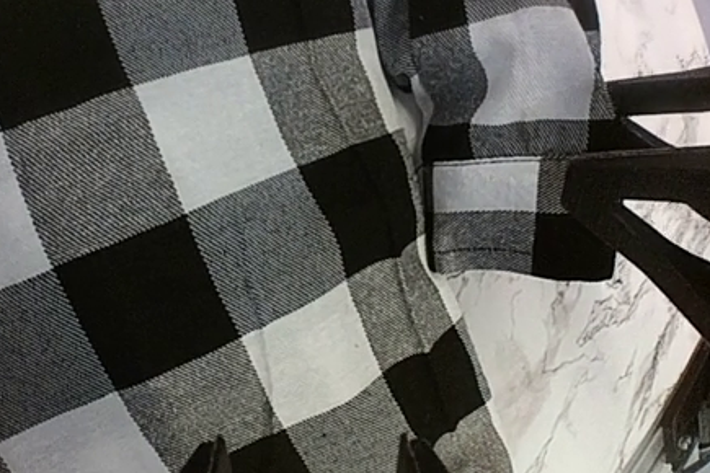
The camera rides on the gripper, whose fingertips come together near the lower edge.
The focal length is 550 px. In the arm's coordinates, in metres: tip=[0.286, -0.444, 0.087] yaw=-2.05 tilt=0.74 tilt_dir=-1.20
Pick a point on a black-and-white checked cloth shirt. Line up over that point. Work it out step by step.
Black-and-white checked cloth shirt: at (137, 48)
Spot straight below the gripper: (196, 386)
Error right in the picture ≈ -0.018 m
Error up in the picture ≈ 0.097 m
Picture right, in the arm's axes = (cos(yaw), sin(yaw)) = (cos(-2.05), sin(-2.05)) = (-0.461, -0.887)
Picture up, in the arm's axes = (-sin(yaw), cos(yaw)) = (0.887, -0.461)
Move = error right × picture right + error up × picture up = -0.018 × (-0.461, -0.887) + 0.097 × (0.887, -0.461) = (0.094, -0.029) m
New position = tip + move = (0.286, -0.444) + (0.094, -0.029) = (0.380, -0.473) m
Distance to move = √(0.094² + (-0.029)²) = 0.098 m
Already lined up (within 0.02 m)? 0.098 ≥ 0.02, so no
